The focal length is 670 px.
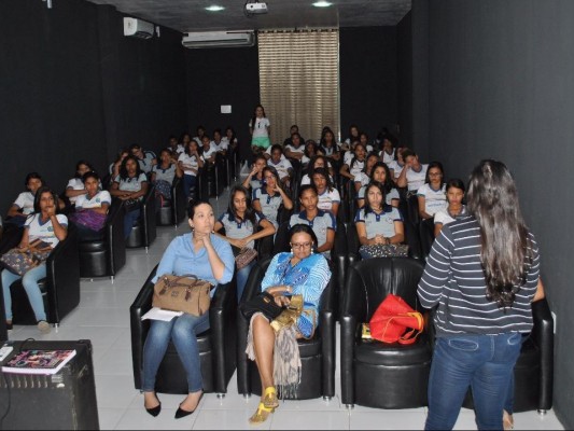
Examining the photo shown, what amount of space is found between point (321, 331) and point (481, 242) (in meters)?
1.75

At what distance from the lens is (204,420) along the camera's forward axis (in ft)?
13.6

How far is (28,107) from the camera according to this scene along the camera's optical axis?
8260 mm

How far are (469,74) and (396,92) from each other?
7579 millimetres

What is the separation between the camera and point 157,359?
4280 mm

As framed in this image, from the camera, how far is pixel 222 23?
1296 cm

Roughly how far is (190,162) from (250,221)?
4.65m

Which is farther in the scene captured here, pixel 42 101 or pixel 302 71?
pixel 302 71

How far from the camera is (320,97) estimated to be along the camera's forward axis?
1480cm

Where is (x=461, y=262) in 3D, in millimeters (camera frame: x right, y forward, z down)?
(696, 2679, 187)

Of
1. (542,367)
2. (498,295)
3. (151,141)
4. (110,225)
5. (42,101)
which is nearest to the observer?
(498,295)

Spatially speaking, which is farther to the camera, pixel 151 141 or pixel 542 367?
pixel 151 141

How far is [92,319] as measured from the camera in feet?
19.6

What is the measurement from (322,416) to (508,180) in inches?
83.5

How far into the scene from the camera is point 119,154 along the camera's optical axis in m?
10.1

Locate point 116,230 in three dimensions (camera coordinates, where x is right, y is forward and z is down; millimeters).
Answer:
(-1829, 7266, 156)

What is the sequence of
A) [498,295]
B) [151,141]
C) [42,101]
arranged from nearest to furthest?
1. [498,295]
2. [42,101]
3. [151,141]

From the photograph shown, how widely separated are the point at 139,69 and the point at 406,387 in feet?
30.6

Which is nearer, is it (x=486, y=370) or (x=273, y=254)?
(x=486, y=370)

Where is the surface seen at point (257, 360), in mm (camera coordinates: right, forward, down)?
(-178, 4120, 885)

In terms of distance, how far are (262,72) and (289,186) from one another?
655 centimetres

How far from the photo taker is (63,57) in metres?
9.19

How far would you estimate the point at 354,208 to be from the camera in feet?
25.1
